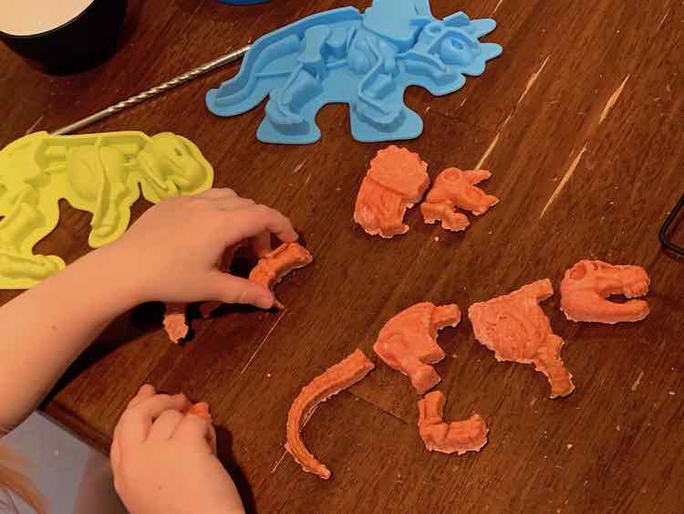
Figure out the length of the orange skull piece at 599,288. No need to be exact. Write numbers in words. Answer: Five centimetres
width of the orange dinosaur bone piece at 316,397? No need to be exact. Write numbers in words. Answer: One centimetre
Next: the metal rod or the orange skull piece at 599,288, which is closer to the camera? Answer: The orange skull piece
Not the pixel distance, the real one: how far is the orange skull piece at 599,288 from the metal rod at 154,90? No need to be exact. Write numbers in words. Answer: Thirty centimetres
